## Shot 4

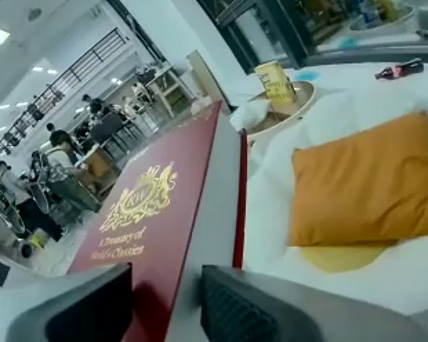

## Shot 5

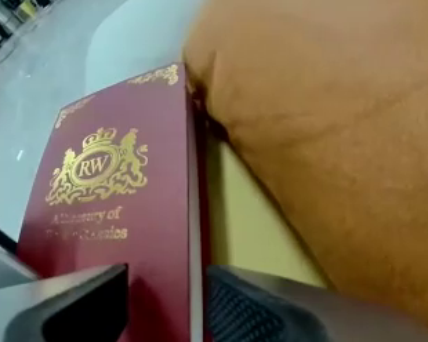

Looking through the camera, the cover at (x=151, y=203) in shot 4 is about 0.127 metres away.
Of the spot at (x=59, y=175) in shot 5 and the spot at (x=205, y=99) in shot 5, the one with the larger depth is the spot at (x=205, y=99) in shot 5.
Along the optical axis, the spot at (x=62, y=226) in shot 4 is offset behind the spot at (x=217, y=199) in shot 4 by 2.804 metres.
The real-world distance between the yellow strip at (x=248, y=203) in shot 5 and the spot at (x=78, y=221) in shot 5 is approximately 0.124 metres.
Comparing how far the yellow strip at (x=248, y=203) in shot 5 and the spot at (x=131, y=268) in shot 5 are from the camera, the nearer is the spot at (x=131, y=268) in shot 5.
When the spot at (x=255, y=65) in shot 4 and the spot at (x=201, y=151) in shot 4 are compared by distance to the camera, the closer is the spot at (x=201, y=151) in shot 4.
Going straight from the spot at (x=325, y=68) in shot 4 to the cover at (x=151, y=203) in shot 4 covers 1.622 metres.
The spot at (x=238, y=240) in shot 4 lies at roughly 0.130 metres from the camera.
